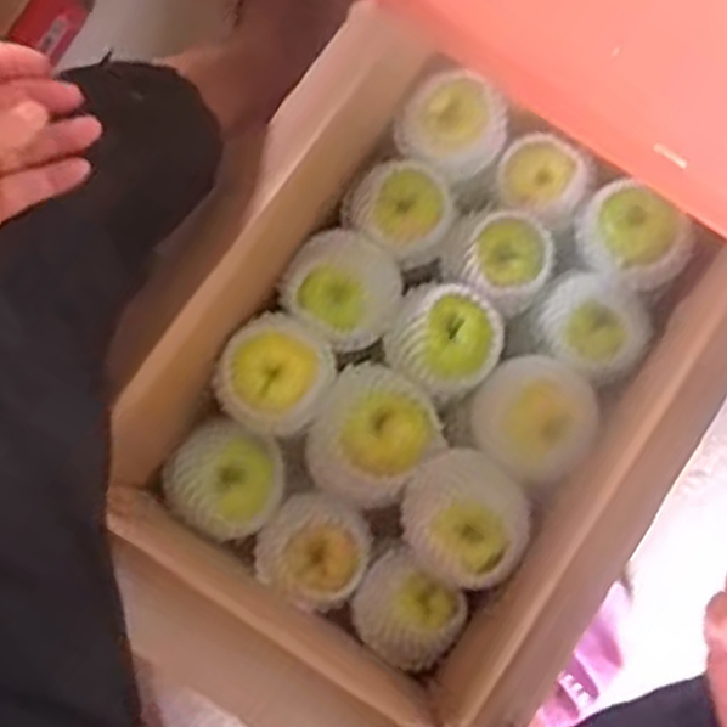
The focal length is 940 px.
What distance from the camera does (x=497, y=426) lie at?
0.627 metres

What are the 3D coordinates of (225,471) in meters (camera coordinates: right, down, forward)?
(-0.098, 0.076, 0.672)

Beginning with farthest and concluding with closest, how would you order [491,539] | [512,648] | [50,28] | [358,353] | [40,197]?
[50,28], [358,353], [491,539], [512,648], [40,197]

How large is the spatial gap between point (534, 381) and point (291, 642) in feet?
0.858

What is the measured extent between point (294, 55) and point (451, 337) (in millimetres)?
287

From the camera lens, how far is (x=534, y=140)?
671 mm

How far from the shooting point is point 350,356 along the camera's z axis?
2.186ft

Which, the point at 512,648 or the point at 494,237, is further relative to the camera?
the point at 494,237

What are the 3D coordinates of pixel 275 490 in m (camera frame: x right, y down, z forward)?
(-0.064, 0.092, 0.684)

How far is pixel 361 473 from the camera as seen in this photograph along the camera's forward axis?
625 mm

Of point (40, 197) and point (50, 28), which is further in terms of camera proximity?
point (50, 28)

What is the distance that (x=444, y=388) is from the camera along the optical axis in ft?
2.088

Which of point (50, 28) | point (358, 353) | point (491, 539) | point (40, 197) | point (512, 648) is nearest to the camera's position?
point (40, 197)

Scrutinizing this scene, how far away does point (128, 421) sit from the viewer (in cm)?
56.4

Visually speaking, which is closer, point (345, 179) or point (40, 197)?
point (40, 197)

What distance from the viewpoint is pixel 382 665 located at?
69.4cm

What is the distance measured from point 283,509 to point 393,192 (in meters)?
0.245

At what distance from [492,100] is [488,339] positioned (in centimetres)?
17.1

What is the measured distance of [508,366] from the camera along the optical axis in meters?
0.649

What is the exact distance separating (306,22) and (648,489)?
0.464 meters

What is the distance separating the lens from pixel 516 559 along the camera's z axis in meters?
0.612

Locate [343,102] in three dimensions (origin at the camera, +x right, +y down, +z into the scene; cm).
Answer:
(-1.3, -16.4, 58.4)

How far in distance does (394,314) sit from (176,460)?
0.187m
